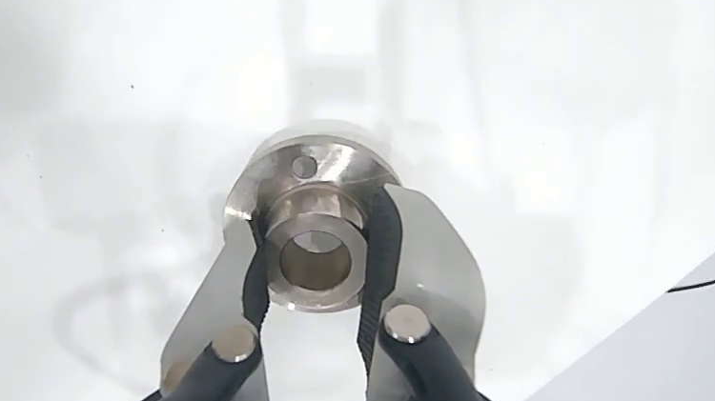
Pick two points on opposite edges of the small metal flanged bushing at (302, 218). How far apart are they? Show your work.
Actual size ≈ 5.0 cm
Endpoints: (276, 301), (330, 135)
Size in pixels = √((330 - 276)² + (301 - 135)²) = 175 px
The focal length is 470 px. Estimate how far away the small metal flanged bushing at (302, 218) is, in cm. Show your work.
Distance = focal length × actual size / size in pixels = 470 × 5.0 / 175 = 13.4 cm
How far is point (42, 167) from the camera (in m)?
0.142
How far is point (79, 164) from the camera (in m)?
0.141
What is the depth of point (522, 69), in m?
0.127
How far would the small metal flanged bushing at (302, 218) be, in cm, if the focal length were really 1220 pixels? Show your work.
Distance = focal length × actual size / size in pixels = 1220 × 5.0 / 175 = 34.9 cm
